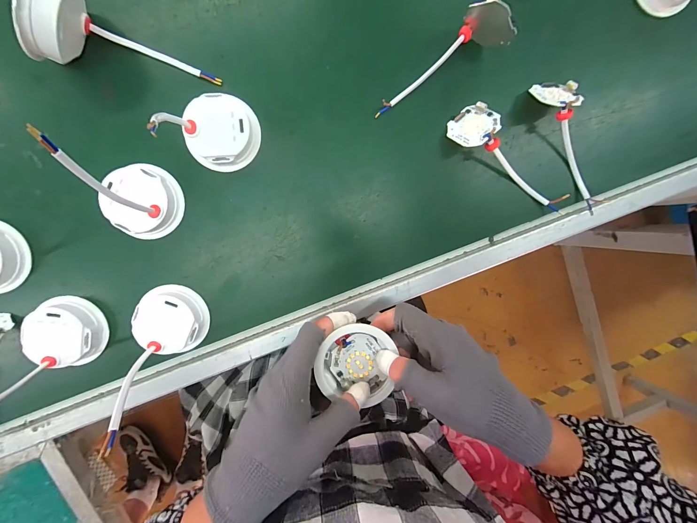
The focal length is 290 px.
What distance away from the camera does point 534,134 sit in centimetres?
33.4

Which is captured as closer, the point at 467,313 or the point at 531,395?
the point at 467,313

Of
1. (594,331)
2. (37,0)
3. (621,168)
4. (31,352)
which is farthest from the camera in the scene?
(594,331)

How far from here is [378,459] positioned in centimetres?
28.4

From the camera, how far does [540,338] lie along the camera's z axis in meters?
1.23

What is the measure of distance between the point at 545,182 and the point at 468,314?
37.28 inches

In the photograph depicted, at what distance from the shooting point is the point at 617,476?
8.18 inches

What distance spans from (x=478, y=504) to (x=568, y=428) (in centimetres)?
9.4

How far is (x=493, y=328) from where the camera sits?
3.985 ft

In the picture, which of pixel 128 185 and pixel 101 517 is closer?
pixel 128 185

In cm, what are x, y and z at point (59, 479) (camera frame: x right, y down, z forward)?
(-32.9, 24.8, 33.5)

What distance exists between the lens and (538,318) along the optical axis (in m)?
1.19

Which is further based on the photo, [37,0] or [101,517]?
[101,517]

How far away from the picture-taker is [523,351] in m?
1.26

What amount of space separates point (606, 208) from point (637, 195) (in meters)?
0.04

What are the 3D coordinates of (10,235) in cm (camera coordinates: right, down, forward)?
(-33.4, -2.6, 29.0)

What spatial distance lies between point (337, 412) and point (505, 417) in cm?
12.0

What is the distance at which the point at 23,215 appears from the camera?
0.30 m

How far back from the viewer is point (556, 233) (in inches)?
12.99

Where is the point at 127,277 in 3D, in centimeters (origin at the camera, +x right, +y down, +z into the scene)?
(-23.3, 1.7, 31.1)

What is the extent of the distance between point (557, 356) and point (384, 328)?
136.4 centimetres

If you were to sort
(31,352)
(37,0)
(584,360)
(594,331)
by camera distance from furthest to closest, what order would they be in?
(584,360)
(594,331)
(31,352)
(37,0)

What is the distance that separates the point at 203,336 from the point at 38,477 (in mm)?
261
